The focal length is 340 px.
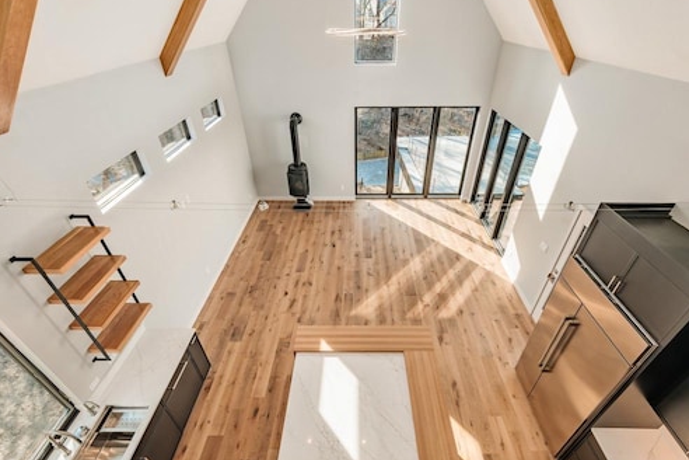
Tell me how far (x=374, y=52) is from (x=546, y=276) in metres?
4.15

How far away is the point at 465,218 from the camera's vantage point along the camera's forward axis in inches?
245

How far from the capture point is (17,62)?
1.76m

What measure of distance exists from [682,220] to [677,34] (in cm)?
120

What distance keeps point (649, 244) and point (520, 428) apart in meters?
2.11

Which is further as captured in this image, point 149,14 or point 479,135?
point 479,135

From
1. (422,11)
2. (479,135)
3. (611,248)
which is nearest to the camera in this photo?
(611,248)

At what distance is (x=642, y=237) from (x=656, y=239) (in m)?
0.16

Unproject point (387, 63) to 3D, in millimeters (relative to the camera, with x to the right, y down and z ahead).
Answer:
(693, -2667, 5479)

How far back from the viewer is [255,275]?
16.6 ft

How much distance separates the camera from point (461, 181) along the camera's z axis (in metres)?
6.63

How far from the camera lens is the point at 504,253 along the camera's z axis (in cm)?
507

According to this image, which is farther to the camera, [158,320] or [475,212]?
[475,212]

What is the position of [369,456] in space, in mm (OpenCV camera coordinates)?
(164, 1490, 2217)

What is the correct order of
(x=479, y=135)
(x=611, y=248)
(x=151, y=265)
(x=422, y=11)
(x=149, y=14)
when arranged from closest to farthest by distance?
(x=611, y=248)
(x=149, y=14)
(x=151, y=265)
(x=422, y=11)
(x=479, y=135)

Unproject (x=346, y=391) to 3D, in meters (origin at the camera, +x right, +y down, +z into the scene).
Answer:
(0.02, 1.25, 2.60)

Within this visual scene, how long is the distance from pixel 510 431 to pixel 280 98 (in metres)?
5.50

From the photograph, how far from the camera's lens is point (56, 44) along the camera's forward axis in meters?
2.16

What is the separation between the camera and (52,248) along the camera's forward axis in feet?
7.57

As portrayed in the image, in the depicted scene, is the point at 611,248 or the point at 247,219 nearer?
the point at 611,248

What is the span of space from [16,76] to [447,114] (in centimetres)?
556

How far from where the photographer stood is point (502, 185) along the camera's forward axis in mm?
5429

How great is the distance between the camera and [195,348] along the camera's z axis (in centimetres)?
341
